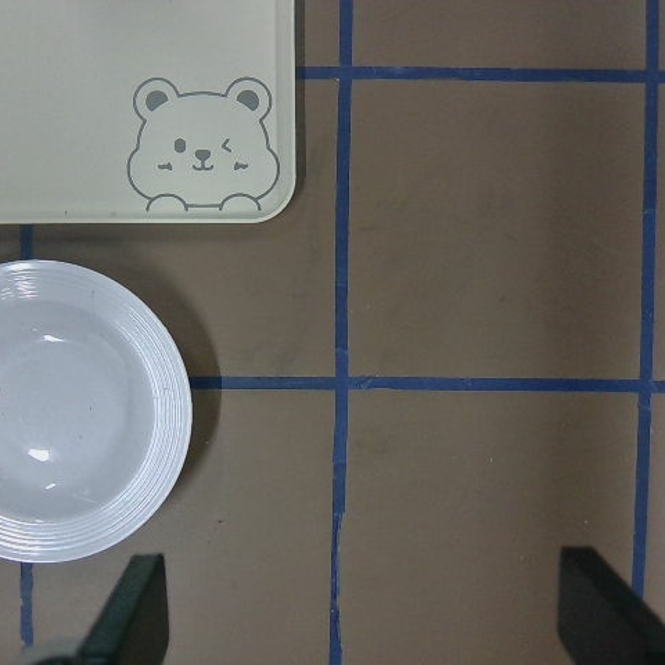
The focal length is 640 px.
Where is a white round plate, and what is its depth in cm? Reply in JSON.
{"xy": [39, 412], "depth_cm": 50.0}
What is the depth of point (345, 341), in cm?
50.5
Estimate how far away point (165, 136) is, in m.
0.496
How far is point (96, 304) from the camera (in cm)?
47.3
